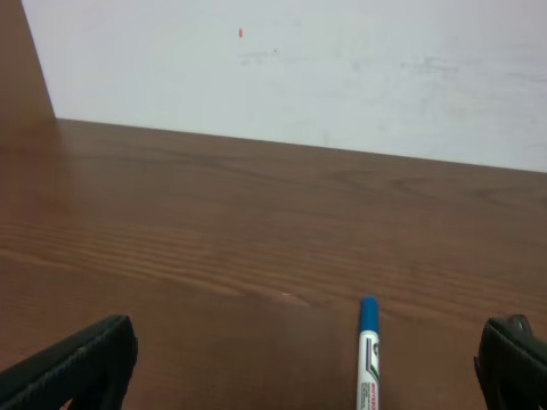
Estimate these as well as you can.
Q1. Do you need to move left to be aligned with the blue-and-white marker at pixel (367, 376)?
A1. nope

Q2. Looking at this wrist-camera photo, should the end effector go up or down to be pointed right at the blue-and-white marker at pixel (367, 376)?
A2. down

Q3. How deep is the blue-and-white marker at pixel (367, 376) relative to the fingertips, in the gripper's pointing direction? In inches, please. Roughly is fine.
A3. roughly 4 inches

